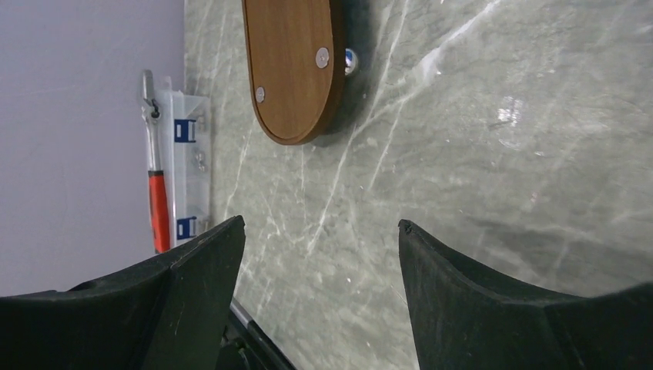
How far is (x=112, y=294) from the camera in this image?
65mm

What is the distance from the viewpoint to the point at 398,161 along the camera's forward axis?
0.195 m

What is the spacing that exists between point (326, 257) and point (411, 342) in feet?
0.277

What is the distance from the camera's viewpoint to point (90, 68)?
0.443 metres

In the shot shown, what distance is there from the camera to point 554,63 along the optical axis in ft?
0.432

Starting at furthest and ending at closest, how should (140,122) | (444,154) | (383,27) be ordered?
(140,122)
(383,27)
(444,154)

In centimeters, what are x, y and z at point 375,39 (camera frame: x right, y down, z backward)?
(2.6, -8.6, -19.9)

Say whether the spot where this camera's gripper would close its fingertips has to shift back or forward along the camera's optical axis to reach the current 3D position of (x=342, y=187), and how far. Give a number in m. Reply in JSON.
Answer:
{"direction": "forward", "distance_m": 0.084}

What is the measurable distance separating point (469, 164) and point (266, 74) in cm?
15.9

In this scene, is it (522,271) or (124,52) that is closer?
(522,271)

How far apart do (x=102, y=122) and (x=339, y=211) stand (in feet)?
1.361

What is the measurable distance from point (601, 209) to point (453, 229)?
0.063m

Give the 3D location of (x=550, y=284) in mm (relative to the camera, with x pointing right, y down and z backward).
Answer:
(92, 42, -139)

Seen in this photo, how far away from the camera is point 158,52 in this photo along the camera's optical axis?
488 mm

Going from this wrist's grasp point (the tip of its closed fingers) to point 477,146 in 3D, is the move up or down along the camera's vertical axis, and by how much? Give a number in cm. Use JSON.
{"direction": "up", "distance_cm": 3.6}

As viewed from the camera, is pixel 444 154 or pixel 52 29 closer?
pixel 444 154

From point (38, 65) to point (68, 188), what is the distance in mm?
162

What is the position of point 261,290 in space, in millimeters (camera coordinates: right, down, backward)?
(-73, 109, -341)

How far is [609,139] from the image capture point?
4.75 inches

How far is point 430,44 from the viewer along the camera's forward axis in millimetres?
172

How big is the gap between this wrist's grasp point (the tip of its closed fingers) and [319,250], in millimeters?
115

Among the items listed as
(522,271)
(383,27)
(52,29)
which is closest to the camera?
(522,271)

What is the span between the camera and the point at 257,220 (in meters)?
0.333

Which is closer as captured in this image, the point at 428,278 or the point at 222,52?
the point at 428,278

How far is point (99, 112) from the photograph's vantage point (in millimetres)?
462

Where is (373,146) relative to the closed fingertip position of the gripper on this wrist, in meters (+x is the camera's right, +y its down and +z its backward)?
(0.031, -0.041, -0.058)

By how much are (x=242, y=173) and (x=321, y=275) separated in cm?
14.7
